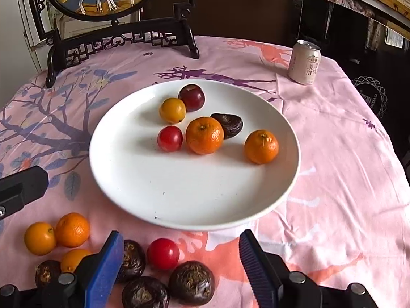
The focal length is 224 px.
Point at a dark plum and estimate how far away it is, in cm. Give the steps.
Position in the image: (192, 98)
Endpoints: (183, 103), (203, 91)
Apparent size = sqrt((203 - 183)^2 + (103 - 91)^2) = 23 px
Physical size: about 3.3 cm
Depth = focal length * physical size / apparent size = 224 * 3.3 / 23 = 32.1 cm
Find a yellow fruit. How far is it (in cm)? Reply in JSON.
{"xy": [172, 110], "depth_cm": 29.1}
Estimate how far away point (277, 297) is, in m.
0.068
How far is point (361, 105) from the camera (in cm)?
34.7
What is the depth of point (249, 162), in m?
0.264
